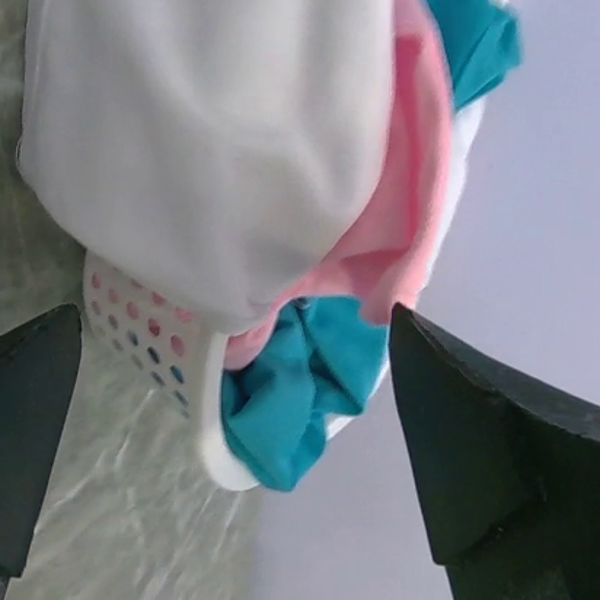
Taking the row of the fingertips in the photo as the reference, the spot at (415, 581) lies below it.
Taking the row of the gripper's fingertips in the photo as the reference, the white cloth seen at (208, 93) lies above it.
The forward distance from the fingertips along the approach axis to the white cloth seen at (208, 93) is 42 millimeters.
